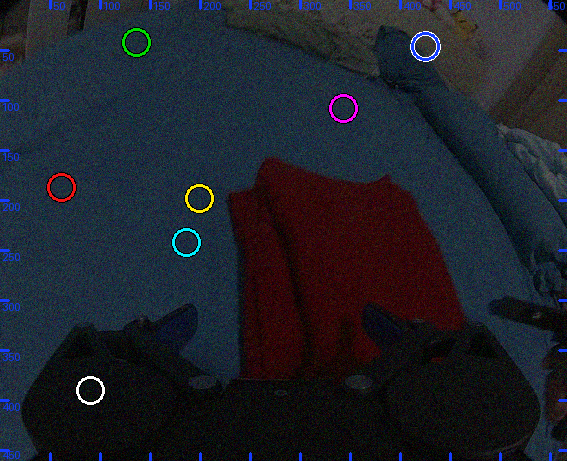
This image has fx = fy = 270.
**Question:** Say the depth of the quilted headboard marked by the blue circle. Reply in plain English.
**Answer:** The quilted headboard marked by the blue circle lies at roughly 37.7 inches from the camera.

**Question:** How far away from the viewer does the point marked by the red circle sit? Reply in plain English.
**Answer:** The distance from the camera to the point marked by the red circle is 5.8 inches.

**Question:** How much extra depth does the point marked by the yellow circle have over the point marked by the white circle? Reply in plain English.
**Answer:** The depth of the point marked by the yellow circle minus the depth of the point marked by the white circle comes out to 6.0 inches.

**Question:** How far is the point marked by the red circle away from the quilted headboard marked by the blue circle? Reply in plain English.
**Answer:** The point marked by the red circle and the quilted headboard marked by the blue circle are 64.7 inches apart.

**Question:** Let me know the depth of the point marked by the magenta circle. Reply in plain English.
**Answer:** The point marked by the magenta circle lies at roughly 18.7 inches from the camera.

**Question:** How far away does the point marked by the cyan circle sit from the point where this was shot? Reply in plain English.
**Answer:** The point marked by the cyan circle sits 6.8 inches from the camera.

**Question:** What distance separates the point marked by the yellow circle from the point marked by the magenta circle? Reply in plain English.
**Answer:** The direct distance between the point marked by the yellow circle and the point marked by the magenta circle works out to 16.5 inches.

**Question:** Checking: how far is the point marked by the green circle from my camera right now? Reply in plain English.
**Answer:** From the viewpoint of this photo, the point marked by the green circle is 12.9 inches away.

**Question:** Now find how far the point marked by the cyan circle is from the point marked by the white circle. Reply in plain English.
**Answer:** The distance separating the point marked by the white circle and the point marked by the cyan circle is roughly 5.3 inches.

